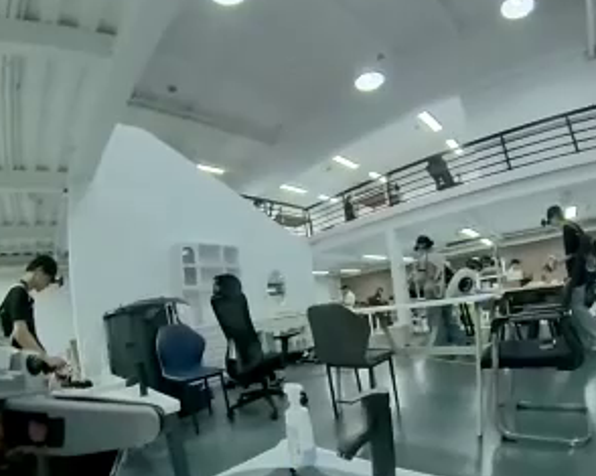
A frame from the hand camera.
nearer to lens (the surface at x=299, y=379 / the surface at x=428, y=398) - the surface at x=428, y=398
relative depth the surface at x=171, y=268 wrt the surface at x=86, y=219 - 0.90 m
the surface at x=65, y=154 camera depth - 2.70 m
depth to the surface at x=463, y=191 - 5.43 m
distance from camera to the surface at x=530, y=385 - 1.87 m
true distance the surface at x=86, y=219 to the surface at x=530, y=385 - 4.26 m
